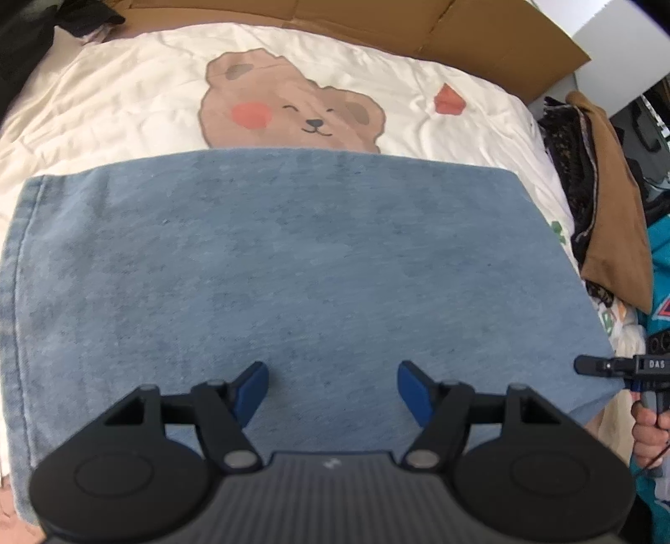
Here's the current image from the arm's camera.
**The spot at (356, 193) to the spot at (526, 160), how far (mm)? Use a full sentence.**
The segment joining the spot at (356, 193) and the spot at (526, 160) has a length of 358 mm.

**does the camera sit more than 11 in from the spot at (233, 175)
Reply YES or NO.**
NO.

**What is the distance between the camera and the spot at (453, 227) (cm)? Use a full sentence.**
Seen from the camera, the spot at (453, 227) lies at a depth of 24.2 cm.

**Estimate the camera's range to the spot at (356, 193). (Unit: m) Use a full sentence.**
The distance between the lens and the spot at (356, 193) is 0.220 m.

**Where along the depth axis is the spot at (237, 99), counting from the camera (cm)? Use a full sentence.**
Seen from the camera, the spot at (237, 99) lies at a depth of 25.0 cm.

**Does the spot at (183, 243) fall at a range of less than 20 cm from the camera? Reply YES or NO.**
YES.

